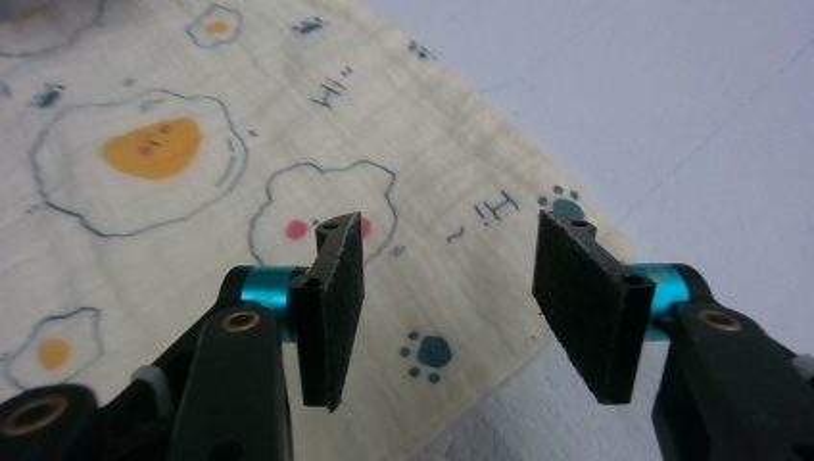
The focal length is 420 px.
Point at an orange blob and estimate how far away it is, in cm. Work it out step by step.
Position in the image: (154, 150)
Edges: (114, 166), (201, 137)
Size in the image = sqrt((201 - 114)^2 + (166 - 137)^2) = 92 px
Actual size: about 3.7 cm
Depth = focal length * actual size / size in the image = 420 * 3.7 / 92 = 16.9 cm
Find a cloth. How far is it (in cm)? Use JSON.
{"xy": [214, 123], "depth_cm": 17.7}
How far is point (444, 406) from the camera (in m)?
0.121
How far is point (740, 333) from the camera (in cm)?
6.1
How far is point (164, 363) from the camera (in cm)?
6.5
